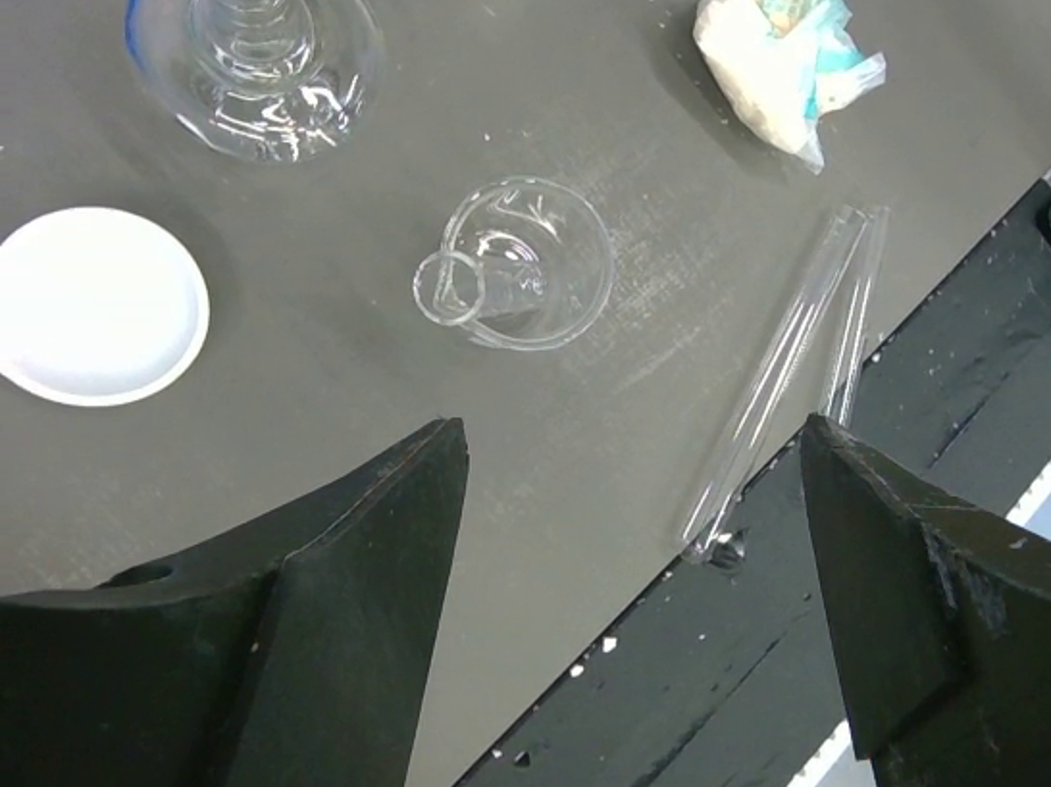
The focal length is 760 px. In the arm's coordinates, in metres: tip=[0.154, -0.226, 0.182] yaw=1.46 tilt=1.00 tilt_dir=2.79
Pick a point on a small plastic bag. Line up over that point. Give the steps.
Small plastic bag: pixel (784, 60)
Spot straight below the gripper: (494, 420)
Gap right in the picture ≈ 0.115 m
Gap up in the picture ≈ 0.153 m
Picture right, in the arm's axes = (cos(yaw), sin(yaw)) = (cos(1.46), sin(1.46)) = (0.111, 0.994)
Picture up, in the arm's axes = (-sin(yaw), cos(yaw)) = (-0.994, 0.111)
Move = gap right * picture right + gap up * picture up = 0.115 * (0.111, 0.994) + 0.153 * (-0.994, 0.111) = (-0.139, 0.131) m
Target = tip + move = (0.154, -0.226) + (-0.139, 0.131) = (0.015, -0.095) m
Distance to move = sqrt((-0.139)^2 + 0.131^2) = 0.191 m
Lined up to begin with (within 0.02 m)? 0.191 >= 0.02, so no
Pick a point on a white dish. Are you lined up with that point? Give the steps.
White dish: pixel (104, 301)
Spot straight below the gripper: (494, 420)
Gap right in the picture ≈ -0.135 m
Gap up in the picture ≈ 0.041 m
Picture right, in the arm's axes = (cos(yaw), sin(yaw)) = (cos(1.46), sin(1.46)) = (0.111, 0.994)
Picture up, in the arm's axes = (-sin(yaw), cos(yaw)) = (-0.994, 0.111)
Move = gap right * picture right + gap up * picture up = -0.135 * (0.111, 0.994) + 0.041 * (-0.994, 0.111) = (-0.056, -0.130) m
Target = tip + move = (0.154, -0.226) + (-0.056, -0.130) = (0.098, -0.356) m
Distance to move = sqrt((-0.056)^2 + (-0.130)^2) = 0.142 m
Lined up (within 0.02 m)? 0.142 >= 0.02, so no
